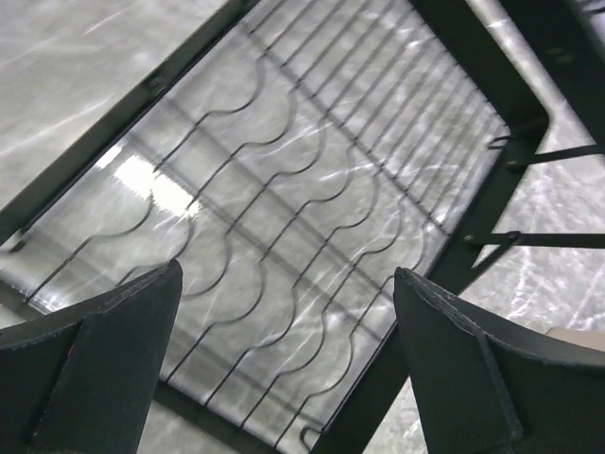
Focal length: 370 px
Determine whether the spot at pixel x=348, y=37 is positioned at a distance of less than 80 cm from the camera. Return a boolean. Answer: True
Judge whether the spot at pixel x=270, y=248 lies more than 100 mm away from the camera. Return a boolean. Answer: True
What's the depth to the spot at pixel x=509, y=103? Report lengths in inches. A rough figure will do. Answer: The spot at pixel x=509, y=103 sits about 15 in away.
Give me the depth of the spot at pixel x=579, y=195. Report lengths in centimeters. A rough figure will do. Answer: Estimated at 49 cm.
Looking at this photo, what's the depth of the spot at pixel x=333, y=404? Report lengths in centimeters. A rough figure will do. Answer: Maybe 34 cm.
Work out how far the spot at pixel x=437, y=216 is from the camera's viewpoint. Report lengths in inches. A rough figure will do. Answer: Around 15 in.
